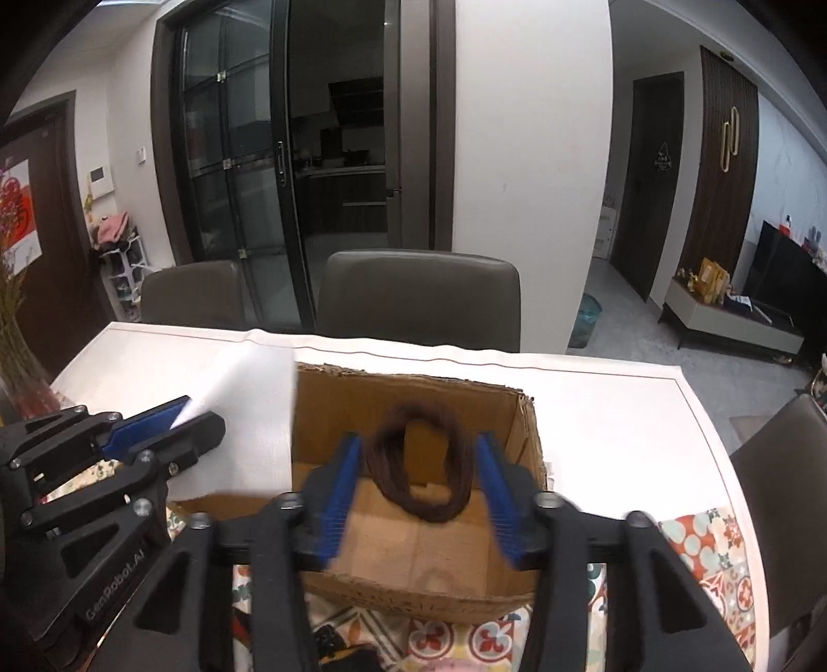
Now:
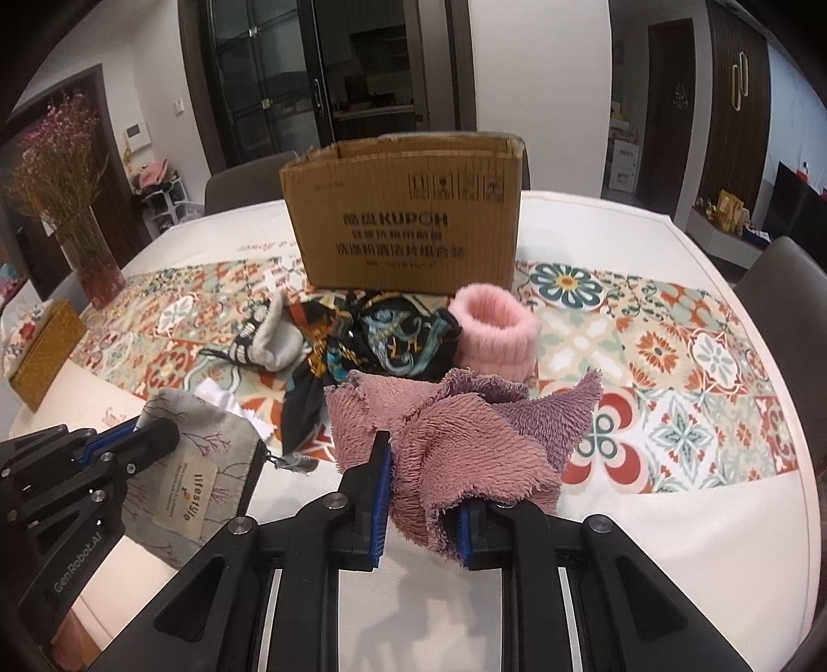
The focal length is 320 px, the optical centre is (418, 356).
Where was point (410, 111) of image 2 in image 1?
[382, 173]
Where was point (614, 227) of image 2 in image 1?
[624, 420]
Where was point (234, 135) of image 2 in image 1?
[195, 195]
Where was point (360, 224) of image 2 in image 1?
hidden
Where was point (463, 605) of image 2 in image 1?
out of view
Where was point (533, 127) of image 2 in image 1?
[517, 212]
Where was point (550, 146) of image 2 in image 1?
[534, 234]
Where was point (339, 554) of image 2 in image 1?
on the gripper
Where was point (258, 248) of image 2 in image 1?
hidden
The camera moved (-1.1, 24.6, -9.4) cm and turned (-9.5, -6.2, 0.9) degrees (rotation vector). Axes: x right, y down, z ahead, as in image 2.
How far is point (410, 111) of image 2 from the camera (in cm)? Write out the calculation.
Match in image 1: (382, 173)
Lens distortion: too large to triangulate
Estimated depth ≈ 251.8 cm
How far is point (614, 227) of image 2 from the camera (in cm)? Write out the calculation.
Match in image 1: (624, 420)
Lens distortion: too large to triangulate
Estimated depth ≈ 44.3 cm
